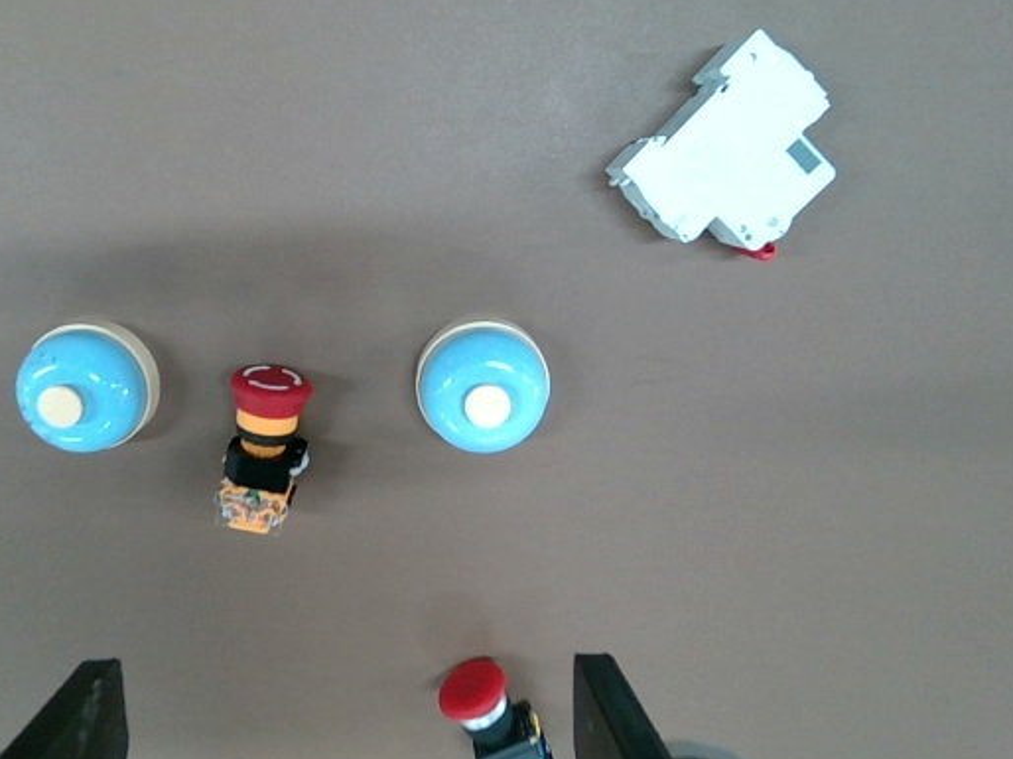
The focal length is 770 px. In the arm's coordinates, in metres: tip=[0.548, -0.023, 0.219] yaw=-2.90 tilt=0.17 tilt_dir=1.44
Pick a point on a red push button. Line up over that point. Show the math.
Red push button: pixel (491, 724)
Where the gripper would land: (399, 391)
Offset right in the image ≈ 0.048 m
Offset up in the image ≈ -0.172 m
Image right, in the arm's axes = (cos(yaw), sin(yaw)) = (cos(-2.90), sin(-2.90)) = (-0.971, -0.239)
Image up, in the arm's axes = (-sin(yaw), cos(yaw)) = (0.239, -0.971)
Move = offset right × image right + offset up × image up = 0.048 × (-0.971, -0.239) + (-0.172) × (0.239, -0.971) = (-0.088, 0.156) m
Goal = tip + move = (0.548, -0.023) + (-0.088, 0.156) = (0.460, 0.133) m
Distance to move = √((-0.088)² + 0.156²) = 0.179 m
Lined up before moving (within 0.02 m)? 0.179 ≥ 0.02, so no
